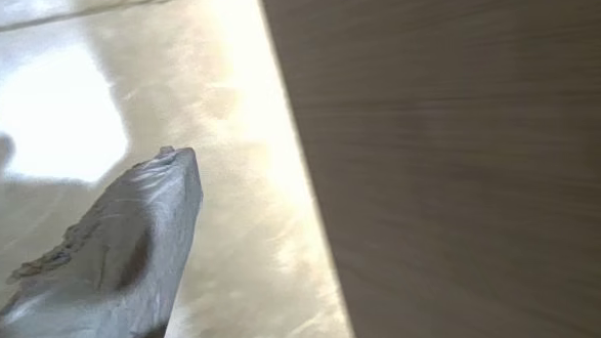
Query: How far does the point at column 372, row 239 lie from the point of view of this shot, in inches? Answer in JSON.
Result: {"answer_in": 12.2}
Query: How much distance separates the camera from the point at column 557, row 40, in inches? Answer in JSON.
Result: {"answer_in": 6.5}
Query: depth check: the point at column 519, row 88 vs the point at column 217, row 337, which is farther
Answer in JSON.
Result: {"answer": "point at column 217, row 337"}
